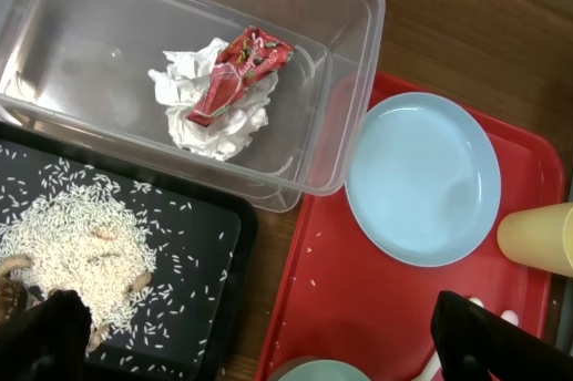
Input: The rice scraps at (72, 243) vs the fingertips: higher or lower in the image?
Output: higher
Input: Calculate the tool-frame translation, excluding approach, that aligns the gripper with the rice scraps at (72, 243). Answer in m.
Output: left: 0.167 m; down: 0.115 m
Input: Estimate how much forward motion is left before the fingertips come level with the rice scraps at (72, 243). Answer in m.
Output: about 0.189 m
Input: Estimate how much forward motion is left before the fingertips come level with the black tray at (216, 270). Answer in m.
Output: about 0.198 m
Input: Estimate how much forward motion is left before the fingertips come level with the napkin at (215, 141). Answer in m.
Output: about 0.223 m
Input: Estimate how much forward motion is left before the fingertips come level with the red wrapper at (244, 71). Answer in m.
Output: about 0.273 m
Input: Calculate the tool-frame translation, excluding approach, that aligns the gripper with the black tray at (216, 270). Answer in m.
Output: left: 0.042 m; down: 0.152 m
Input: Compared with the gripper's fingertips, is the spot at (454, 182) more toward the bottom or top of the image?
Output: top
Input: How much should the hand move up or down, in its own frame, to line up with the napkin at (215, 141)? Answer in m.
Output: down: 0.032 m
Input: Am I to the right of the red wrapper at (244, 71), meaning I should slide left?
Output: yes
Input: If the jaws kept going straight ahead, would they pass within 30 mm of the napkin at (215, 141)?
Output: no
